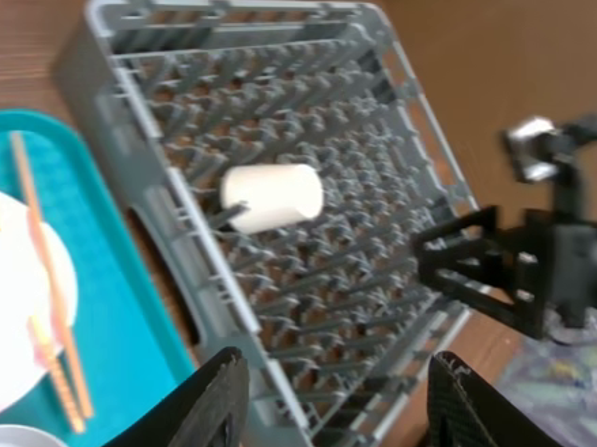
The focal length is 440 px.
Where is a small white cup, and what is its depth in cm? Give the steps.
Position in the image: (279, 189)
Edges: (220, 201), (322, 194)
Size in pixels = sqrt((322 - 220)^2 + (201 - 194)^2) = 102 px
True size ≈ 10.6 cm
Depth = focal length * true size / size in pixels = 440 * 10.6 / 102 = 45.7 cm
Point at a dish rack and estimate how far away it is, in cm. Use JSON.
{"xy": [212, 84], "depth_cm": 54.9}
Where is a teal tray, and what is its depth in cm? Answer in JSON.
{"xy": [131, 348], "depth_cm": 40.3}
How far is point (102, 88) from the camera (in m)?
0.393
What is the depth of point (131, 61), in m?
0.478
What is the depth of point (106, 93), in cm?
39.6
